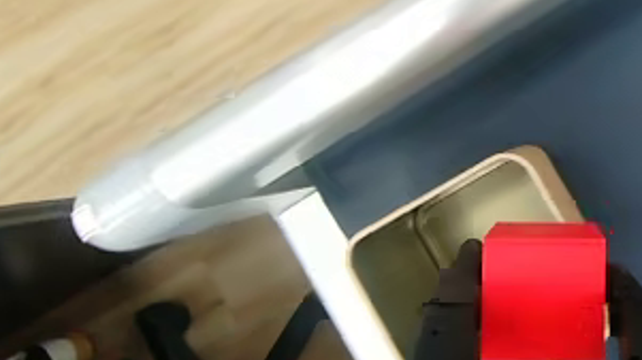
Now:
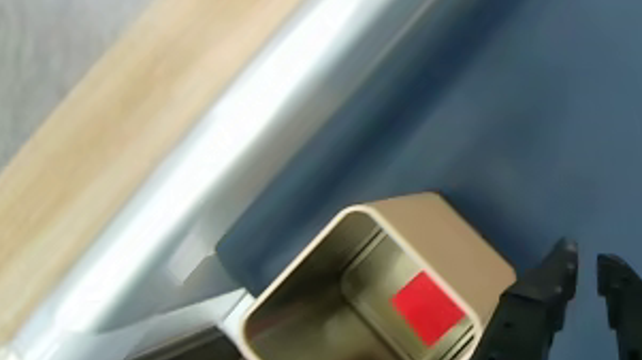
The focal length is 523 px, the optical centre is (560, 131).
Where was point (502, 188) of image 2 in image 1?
[600, 162]
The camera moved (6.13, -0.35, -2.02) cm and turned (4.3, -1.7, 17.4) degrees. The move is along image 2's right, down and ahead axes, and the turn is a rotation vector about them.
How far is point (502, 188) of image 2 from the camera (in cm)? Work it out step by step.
Same point in image 1: (600, 162)
Lens distortion: small
Corrected for the turn = (600, 162) rotated by (-4.3, 1.7, -17.4) degrees = (629, 185)
Parallax in x = 629 − 502 = 127 px
Pixels from centre = 629 − 560 = 69 px
Depth = (focal length × move right − pixels from centre × move ahead) ÷ parallax = (523 × 6.13 − 69 × (-2.02)) ÷ 127 = (3205.99 − (-139.38)) ÷ 127 = 3345.37 ÷ 127 = 26.3 cm
